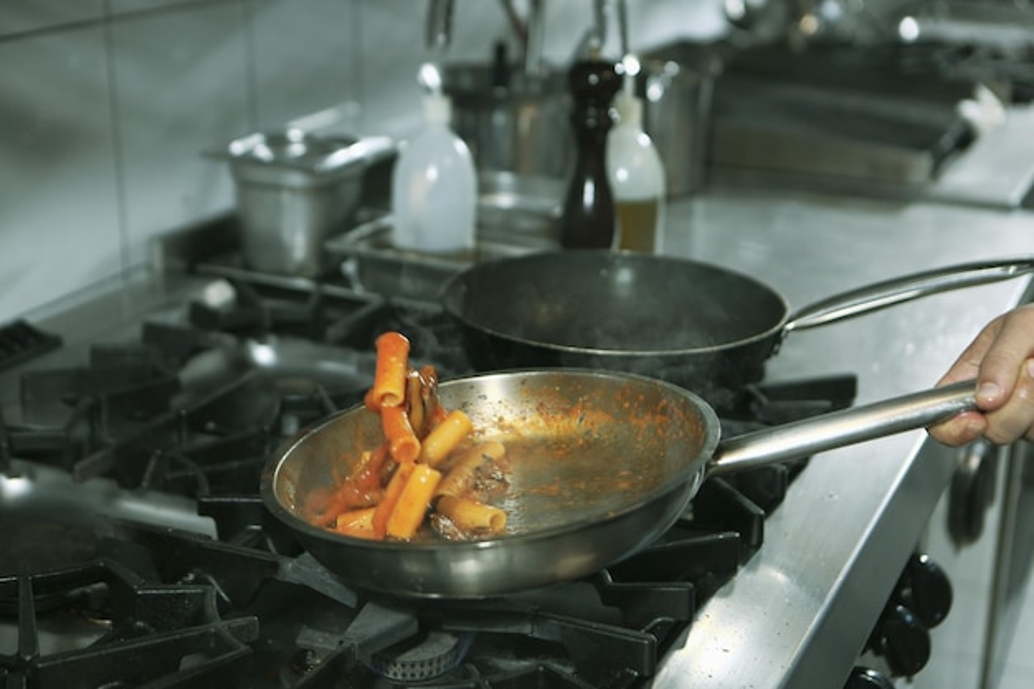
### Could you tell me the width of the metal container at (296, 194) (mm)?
About 157 mm

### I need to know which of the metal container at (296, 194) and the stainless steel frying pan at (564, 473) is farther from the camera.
The metal container

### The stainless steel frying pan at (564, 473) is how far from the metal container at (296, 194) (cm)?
About 59.0 cm

